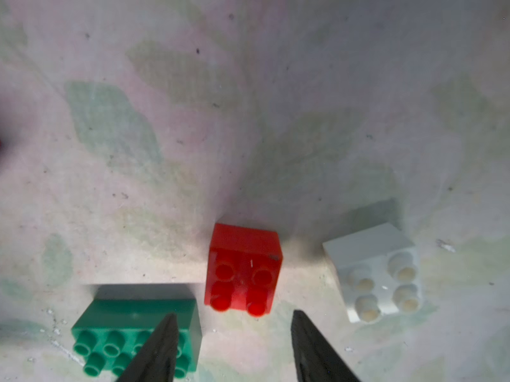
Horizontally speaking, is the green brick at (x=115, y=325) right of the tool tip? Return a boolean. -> false
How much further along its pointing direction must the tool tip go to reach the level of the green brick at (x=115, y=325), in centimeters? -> 1.0 cm
